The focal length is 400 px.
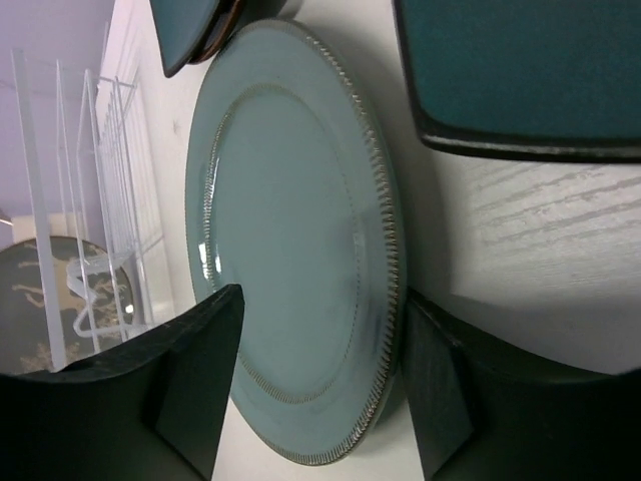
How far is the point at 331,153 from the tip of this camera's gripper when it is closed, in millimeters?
59

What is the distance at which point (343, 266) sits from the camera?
168 millimetres

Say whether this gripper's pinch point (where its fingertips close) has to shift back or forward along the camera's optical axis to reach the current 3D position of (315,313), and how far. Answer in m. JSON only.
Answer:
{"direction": "forward", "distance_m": 0.038}

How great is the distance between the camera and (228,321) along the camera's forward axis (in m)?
0.131

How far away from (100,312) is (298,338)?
49.2 centimetres

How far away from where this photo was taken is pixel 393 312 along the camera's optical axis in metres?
0.129

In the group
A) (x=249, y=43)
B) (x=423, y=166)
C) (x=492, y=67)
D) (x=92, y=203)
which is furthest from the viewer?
(x=92, y=203)

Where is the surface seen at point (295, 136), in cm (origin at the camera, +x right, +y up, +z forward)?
(-1.0, 4.8, 18.5)

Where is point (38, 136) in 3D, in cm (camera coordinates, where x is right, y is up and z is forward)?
(-52.9, 19.4, 74.1)

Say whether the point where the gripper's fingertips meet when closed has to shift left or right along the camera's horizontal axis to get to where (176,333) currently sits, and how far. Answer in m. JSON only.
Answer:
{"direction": "left", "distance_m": 0.034}

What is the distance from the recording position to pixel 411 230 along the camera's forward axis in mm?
142

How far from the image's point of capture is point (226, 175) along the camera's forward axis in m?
0.253

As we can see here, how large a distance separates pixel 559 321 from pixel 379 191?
0.206ft

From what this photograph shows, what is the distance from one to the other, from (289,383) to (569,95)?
186 mm

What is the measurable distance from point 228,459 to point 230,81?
0.300 meters

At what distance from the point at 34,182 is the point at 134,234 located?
19.6cm

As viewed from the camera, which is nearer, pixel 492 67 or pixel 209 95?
pixel 492 67

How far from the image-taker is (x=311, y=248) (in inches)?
7.34

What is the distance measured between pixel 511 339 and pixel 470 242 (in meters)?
0.031

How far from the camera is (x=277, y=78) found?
0.584 ft

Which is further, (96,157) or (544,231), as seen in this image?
(96,157)

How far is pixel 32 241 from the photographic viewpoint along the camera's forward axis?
551 millimetres

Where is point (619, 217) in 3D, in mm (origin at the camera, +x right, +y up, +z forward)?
(70, 5, 90)

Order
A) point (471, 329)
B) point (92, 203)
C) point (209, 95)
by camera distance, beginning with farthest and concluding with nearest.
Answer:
point (92, 203) > point (209, 95) > point (471, 329)

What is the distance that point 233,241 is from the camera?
0.256 m

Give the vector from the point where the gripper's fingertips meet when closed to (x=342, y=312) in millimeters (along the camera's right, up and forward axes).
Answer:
(11, -11, 22)

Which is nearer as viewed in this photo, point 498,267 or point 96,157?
point 498,267
